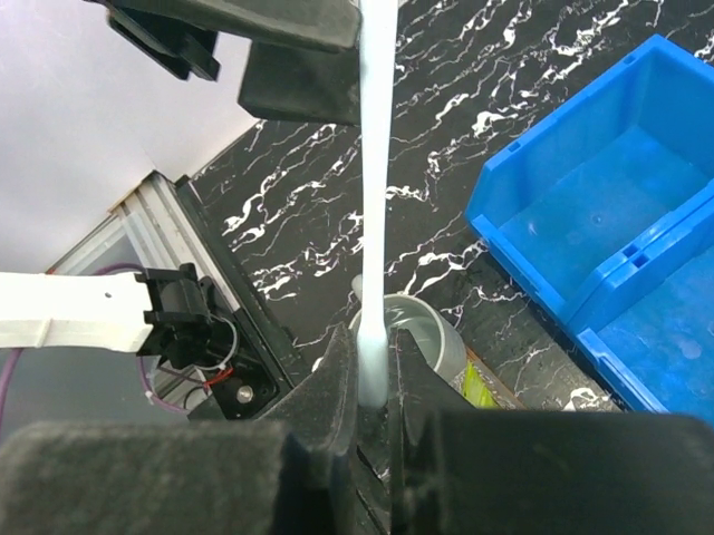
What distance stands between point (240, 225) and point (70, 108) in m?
0.255

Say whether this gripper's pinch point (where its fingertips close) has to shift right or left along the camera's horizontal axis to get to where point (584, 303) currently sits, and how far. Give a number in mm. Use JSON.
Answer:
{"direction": "right", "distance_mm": 190}

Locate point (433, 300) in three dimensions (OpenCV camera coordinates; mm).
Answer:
(85, 36, 532)

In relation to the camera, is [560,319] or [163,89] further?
[163,89]

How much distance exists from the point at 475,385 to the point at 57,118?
2.021 ft

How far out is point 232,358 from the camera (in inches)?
22.76

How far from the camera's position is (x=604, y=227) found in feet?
1.621

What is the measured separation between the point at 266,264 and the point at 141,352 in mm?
194

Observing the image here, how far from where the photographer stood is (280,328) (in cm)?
59.2

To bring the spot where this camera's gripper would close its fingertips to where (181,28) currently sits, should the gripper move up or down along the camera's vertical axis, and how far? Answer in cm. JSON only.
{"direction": "up", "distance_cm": 11.2}

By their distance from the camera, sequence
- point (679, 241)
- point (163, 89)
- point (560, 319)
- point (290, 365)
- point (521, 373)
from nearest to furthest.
point (679, 241), point (560, 319), point (521, 373), point (290, 365), point (163, 89)

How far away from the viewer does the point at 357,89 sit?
223 millimetres

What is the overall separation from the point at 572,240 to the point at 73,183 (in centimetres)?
67.0

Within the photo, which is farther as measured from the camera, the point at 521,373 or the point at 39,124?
the point at 39,124

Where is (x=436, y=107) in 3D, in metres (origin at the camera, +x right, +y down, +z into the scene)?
(0.105, -0.209, 0.630)

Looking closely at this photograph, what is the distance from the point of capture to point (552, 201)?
524 millimetres

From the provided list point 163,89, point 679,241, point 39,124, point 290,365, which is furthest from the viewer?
point 163,89

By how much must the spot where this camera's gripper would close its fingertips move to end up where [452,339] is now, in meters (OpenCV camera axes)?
(0.083, 0.043, 0.266)

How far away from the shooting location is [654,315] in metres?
0.445

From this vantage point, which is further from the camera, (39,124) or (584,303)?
(39,124)

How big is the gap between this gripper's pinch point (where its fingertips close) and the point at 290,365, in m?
0.439

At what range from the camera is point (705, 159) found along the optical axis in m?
0.462

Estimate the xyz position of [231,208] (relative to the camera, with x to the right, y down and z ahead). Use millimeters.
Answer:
(-175, -82, 689)

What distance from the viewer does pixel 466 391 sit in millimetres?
319

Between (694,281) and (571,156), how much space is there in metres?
0.173

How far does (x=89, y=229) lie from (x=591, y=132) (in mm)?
721

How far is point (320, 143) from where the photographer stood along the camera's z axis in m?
0.676
